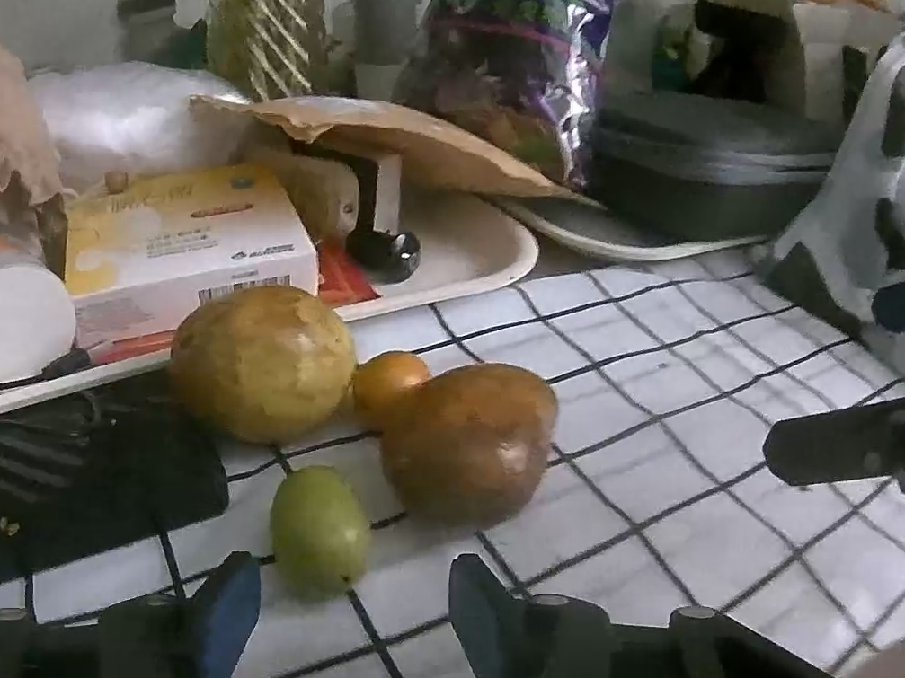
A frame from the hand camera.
Does the round yellow-green fruit at pixel (262, 361) measure less than 4 centimeters from side to side? Return a boolean.
False
open gripper how much for the small green fruit at pixel (318, 532)? Use a full sentence.
The small green fruit at pixel (318, 532) has a width of 2.8 centimeters.
Distance, the brown mango at pixel (469, 442) to the grey case at pixel (712, 163)? Use a full sentence.
The brown mango and the grey case sit about 24.9 centimeters from each other.
distance the round yellow-green fruit at pixel (262, 361) and the purple bag at pixel (532, 24)
Use a full sentence.
The distance of the round yellow-green fruit at pixel (262, 361) from the purple bag is about 27.0 centimeters.
